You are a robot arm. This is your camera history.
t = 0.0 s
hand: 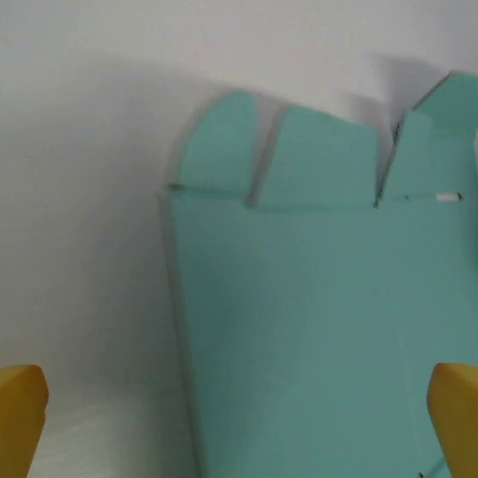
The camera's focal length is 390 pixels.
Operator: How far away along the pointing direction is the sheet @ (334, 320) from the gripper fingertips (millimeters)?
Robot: 84mm in the pointing direction.
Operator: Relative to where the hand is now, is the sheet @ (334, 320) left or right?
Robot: Right, judging by the image.
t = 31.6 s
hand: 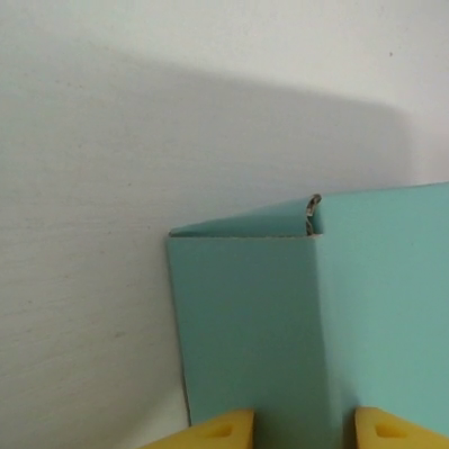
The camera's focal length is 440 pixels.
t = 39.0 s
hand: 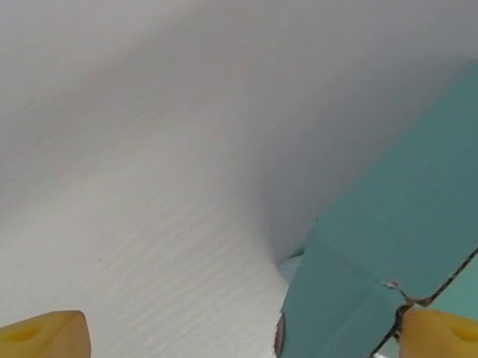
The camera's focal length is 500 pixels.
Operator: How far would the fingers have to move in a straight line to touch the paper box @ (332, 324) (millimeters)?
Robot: I estimate 34mm.
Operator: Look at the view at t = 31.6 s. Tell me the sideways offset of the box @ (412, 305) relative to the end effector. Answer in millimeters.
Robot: About 30mm right, I think.
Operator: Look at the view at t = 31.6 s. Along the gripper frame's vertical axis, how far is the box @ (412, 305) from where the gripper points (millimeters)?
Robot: The box @ (412, 305) is 14mm up.
